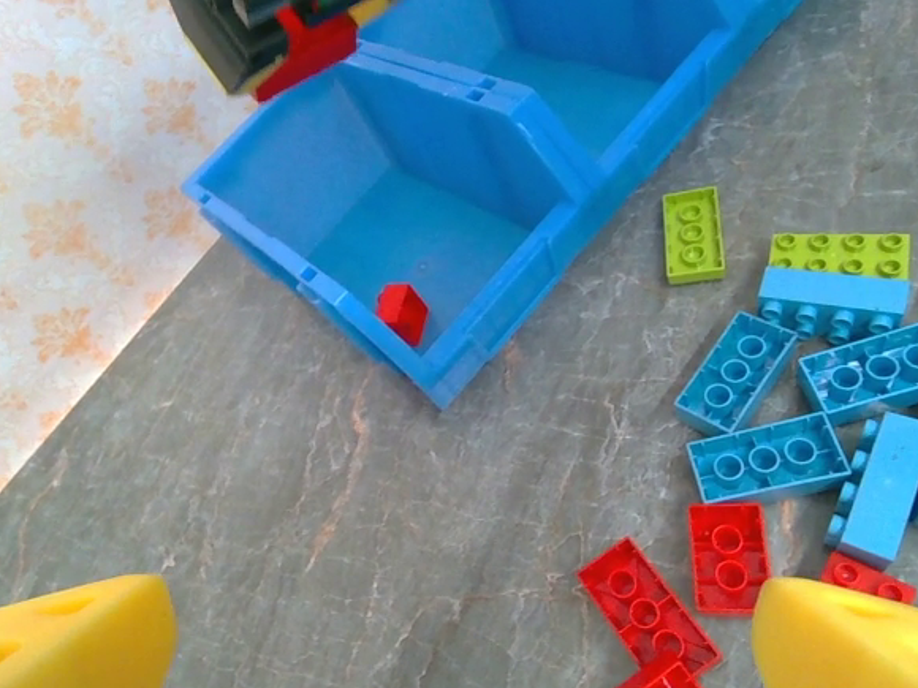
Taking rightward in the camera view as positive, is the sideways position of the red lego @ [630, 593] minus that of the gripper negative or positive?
positive
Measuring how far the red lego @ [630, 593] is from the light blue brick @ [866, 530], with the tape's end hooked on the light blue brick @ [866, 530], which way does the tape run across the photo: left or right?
left
